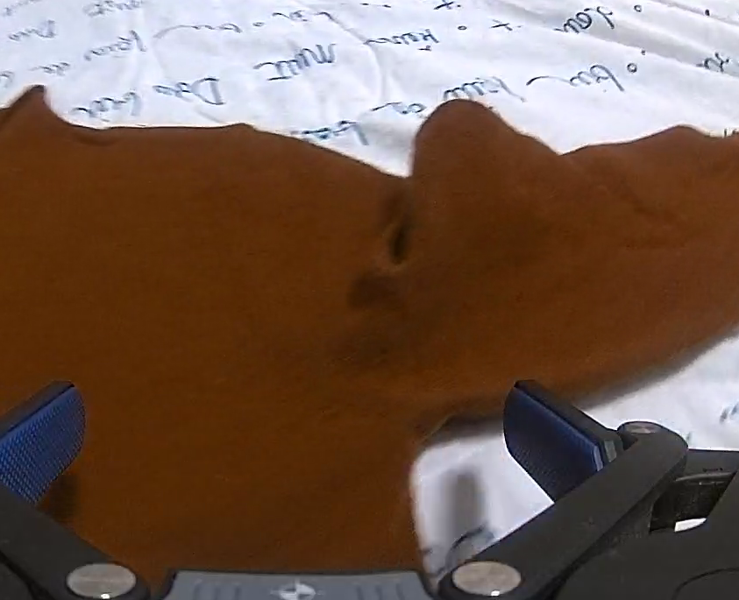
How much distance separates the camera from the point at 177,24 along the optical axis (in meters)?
0.355

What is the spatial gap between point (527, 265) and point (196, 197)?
124mm

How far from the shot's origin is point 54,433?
4.45 inches

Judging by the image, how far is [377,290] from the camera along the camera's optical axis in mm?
194

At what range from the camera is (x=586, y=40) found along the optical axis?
32.2cm

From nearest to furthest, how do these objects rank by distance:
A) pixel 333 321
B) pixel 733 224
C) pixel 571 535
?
pixel 571 535 → pixel 333 321 → pixel 733 224

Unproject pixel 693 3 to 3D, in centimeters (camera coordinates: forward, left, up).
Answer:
(34.8, -21.2, 17.9)

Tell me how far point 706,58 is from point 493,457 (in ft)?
0.884

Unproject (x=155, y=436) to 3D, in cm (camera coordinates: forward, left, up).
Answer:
(16.8, 5.7, -3.8)

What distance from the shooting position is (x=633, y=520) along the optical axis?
0.080 m

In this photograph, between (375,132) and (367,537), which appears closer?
(367,537)

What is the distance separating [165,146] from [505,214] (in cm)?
14.7

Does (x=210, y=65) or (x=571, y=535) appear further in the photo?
(x=210, y=65)

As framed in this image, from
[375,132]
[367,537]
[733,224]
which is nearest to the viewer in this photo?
[367,537]

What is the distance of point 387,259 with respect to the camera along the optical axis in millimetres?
202

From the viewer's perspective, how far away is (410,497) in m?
0.155

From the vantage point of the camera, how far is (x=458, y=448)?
0.171 m

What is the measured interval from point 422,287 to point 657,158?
0.433 feet

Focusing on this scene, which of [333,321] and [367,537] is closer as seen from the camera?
[367,537]

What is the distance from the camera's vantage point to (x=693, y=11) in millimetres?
335

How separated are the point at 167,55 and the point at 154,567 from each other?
0.280 m

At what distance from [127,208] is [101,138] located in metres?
0.057

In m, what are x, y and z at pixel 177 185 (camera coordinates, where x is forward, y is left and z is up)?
(0.245, 0.075, 0.044)
